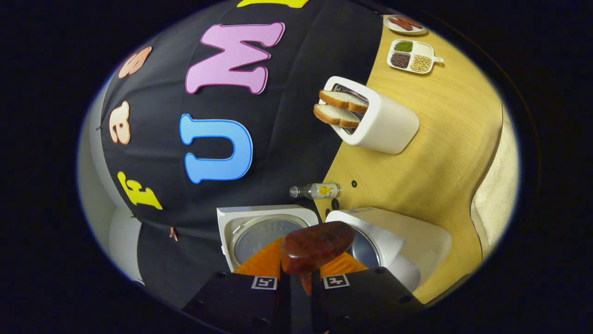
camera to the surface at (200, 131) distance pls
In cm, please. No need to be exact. Roughly 45 cm from the viewpoint.
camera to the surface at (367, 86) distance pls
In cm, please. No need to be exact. Roughly 39 cm from the viewpoint.
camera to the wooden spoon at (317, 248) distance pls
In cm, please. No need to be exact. Roughly 8 cm from the viewpoint.
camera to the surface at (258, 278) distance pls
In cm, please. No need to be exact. Roughly 6 cm from the viewpoint.
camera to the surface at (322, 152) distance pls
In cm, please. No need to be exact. Roughly 63 cm from the viewpoint.
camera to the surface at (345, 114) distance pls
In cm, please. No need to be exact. Roughly 26 cm from the viewpoint.
